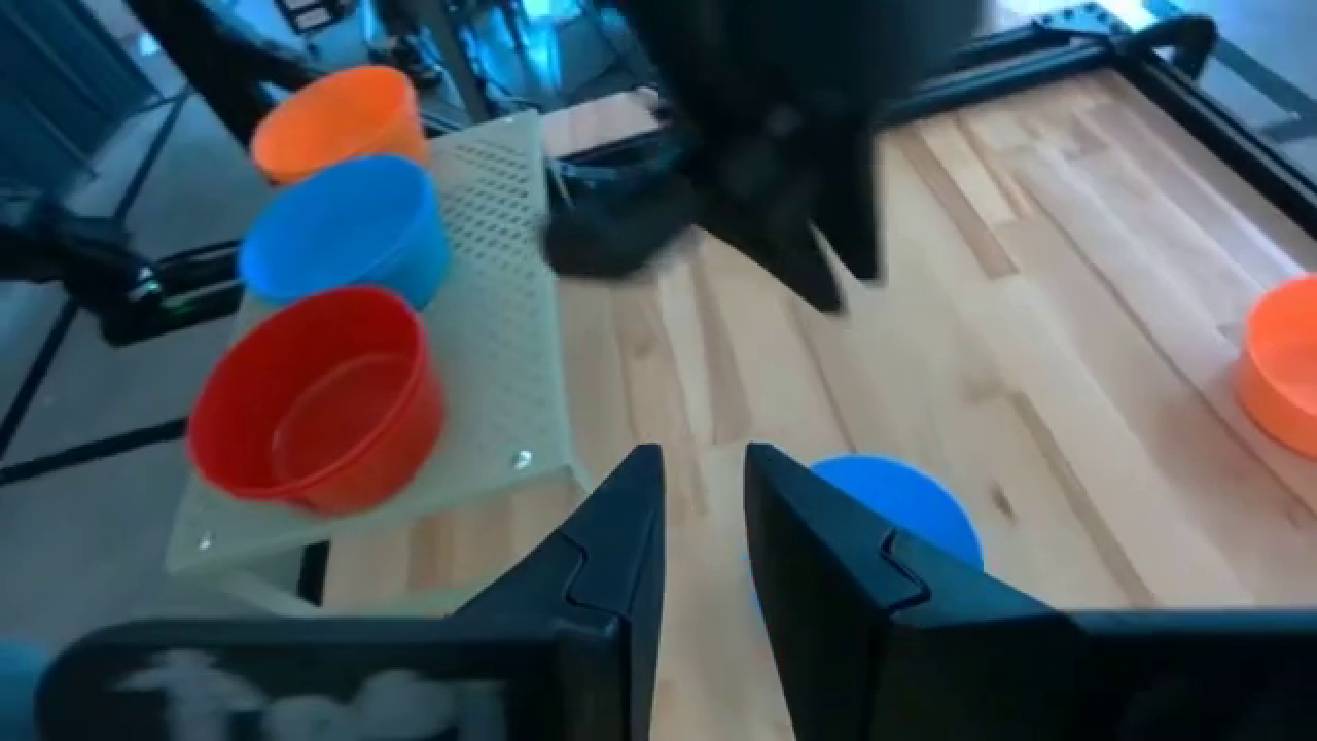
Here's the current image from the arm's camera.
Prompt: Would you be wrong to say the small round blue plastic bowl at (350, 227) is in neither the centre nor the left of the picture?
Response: Yes

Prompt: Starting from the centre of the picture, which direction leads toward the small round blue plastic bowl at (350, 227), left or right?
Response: Left

